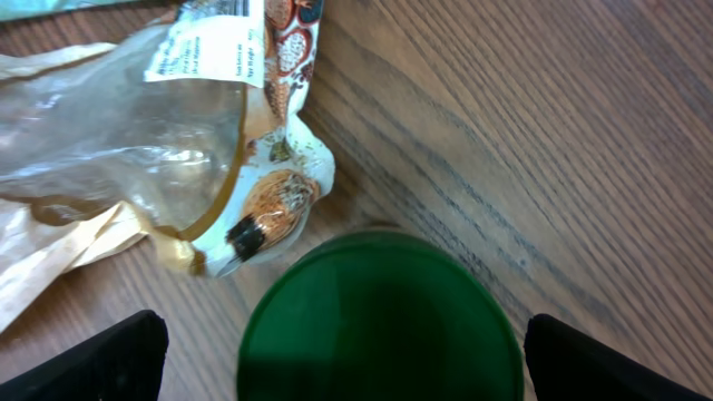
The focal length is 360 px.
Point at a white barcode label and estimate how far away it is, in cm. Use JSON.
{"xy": [212, 49], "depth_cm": 13.1}
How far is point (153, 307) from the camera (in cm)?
17.3
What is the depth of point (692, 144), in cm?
16.0
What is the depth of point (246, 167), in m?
0.120
